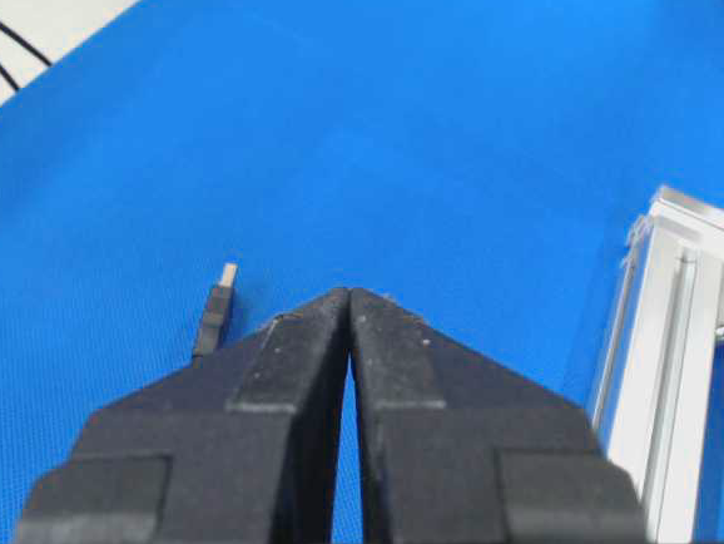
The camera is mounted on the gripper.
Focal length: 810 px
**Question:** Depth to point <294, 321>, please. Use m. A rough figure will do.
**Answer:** Somewhere near 0.12 m.

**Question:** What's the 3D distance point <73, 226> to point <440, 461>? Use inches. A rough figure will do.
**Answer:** I get 10 in.

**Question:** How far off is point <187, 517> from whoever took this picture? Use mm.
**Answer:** I'd estimate 66 mm.

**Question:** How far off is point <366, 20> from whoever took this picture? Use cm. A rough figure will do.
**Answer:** It's 41 cm away.

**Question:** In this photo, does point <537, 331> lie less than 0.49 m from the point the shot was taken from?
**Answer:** Yes.

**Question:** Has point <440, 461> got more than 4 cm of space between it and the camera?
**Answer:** Yes.

